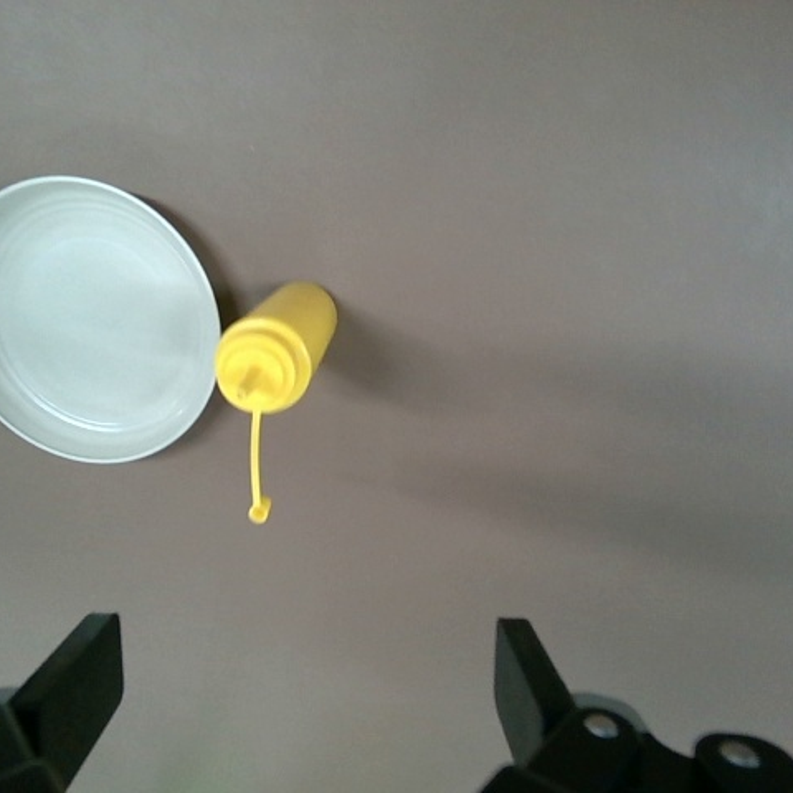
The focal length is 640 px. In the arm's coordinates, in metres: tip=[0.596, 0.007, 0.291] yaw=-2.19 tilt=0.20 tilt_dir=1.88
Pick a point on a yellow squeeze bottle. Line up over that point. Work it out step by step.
Yellow squeeze bottle: pixel (270, 354)
Spot straight below the gripper: (387, 369)
Offset right in the picture ≈ -0.045 m
Offset up in the picture ≈ 0.042 m
Picture right, in the arm's axes = (cos(yaw), sin(yaw)) = (cos(-2.19), sin(-2.19)) = (-0.580, -0.814)
Picture up, in the arm's axes = (-sin(yaw), cos(yaw)) = (0.814, -0.580)
Move = offset right * picture right + offset up * picture up = -0.045 * (-0.580, -0.814) + 0.042 * (0.814, -0.580) = (0.060, 0.012) m
Target = tip + move = (0.596, 0.007) + (0.060, 0.012) = (0.656, 0.019) m
Length of the move = sqrt(0.060^2 + 0.012^2) = 0.061 m
Lined up already (within 0.02 m)? 0.061 >= 0.02, so no
